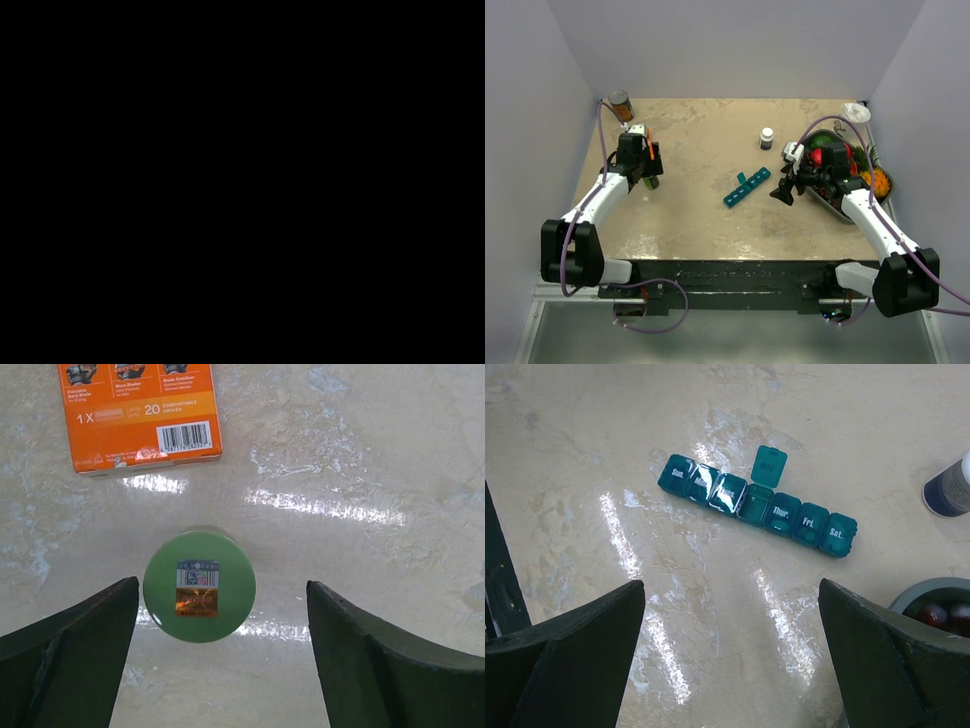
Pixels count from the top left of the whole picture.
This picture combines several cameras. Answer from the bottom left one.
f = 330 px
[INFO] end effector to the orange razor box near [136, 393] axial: 13.3 centimetres.
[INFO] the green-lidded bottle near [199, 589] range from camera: 14.4 centimetres.
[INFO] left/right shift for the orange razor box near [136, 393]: 5.9 centimetres left.
